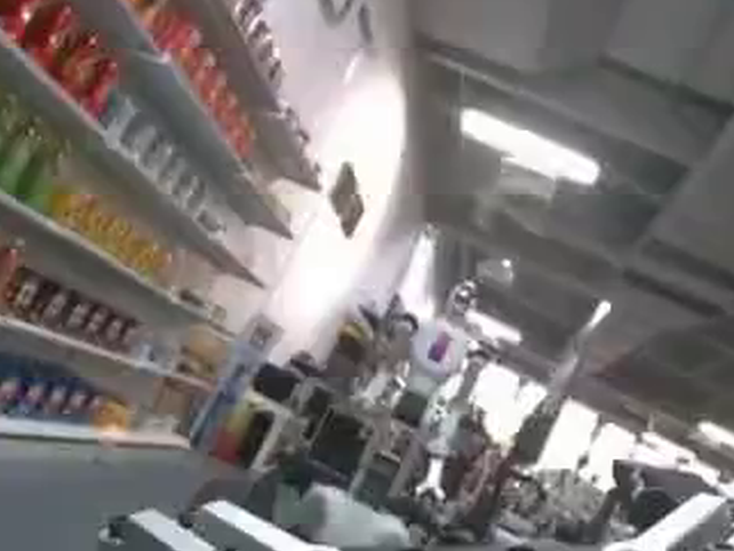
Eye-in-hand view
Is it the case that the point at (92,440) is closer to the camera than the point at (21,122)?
No
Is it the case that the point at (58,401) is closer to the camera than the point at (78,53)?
No
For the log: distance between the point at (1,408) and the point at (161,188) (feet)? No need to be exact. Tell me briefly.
Looks like 3 feet.
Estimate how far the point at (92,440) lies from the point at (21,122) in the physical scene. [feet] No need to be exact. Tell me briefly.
Just about 6 feet.
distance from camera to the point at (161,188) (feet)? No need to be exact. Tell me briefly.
10 feet.
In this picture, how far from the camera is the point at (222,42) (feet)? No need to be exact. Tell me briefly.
Roughly 10 feet from the viewpoint.
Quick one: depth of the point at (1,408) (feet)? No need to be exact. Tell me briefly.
It's about 9 feet away.
